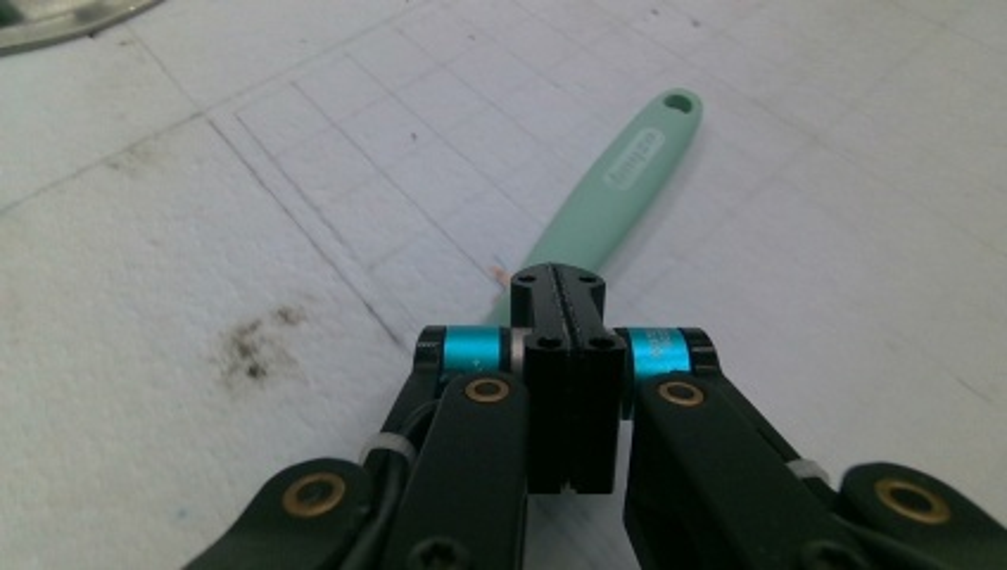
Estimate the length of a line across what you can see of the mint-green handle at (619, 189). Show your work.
Real size ≈ 1.7 cm
Endpoints: (592, 169), (645, 209)
Size in the image = √((645 - 592)² + (209 - 169)²) = 66 px
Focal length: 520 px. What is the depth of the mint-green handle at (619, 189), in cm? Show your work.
Depth = focal length · real size / size in the image = 520 · 1.7 / 66 = 13.4 cm
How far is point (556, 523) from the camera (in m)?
0.089
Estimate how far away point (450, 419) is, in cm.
6.4
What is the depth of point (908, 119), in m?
0.149
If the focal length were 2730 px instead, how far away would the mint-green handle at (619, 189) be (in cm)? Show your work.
Depth = focal length · real size / size in the image = 2730 · 1.7 / 66 = 70.3 cm
